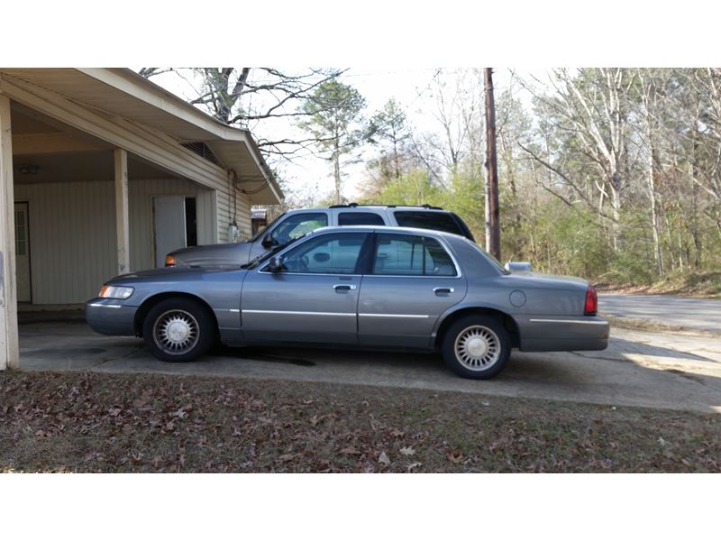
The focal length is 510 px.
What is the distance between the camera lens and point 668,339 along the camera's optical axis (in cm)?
875

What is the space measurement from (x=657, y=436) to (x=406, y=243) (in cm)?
288

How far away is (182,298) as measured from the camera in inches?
220

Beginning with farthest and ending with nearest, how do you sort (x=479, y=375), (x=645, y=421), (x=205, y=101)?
(x=205, y=101)
(x=479, y=375)
(x=645, y=421)

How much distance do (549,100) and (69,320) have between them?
2319 centimetres

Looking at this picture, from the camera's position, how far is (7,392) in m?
4.64

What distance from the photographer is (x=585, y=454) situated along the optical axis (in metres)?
3.89

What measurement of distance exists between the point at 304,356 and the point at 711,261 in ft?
56.7

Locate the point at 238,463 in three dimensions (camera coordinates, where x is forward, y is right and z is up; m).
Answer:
(3.77, -0.91, -1.44)

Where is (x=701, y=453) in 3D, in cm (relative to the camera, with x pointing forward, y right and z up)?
(387, 261, -140)

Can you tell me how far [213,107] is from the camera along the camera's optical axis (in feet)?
66.0

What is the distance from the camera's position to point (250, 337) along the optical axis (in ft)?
18.2

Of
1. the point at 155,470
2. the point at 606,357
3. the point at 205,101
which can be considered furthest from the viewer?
the point at 205,101

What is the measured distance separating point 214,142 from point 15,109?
4523 millimetres

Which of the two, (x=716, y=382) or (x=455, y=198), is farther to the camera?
(x=455, y=198)

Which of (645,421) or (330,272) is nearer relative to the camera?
(645,421)

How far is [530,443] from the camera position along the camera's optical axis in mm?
3998

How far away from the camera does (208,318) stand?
18.3 ft

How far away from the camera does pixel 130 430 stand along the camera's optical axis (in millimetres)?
4074

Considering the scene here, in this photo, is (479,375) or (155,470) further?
(479,375)

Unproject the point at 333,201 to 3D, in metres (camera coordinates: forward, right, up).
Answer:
(37.66, -2.05, 5.13)

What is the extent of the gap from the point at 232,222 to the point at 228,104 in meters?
8.46

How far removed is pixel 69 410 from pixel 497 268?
433 cm
